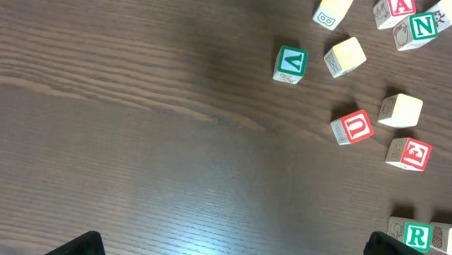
1. Before the grasp: does the yellow block at (348, 50) fit within a 6.7 cm grip aperture?
Yes.
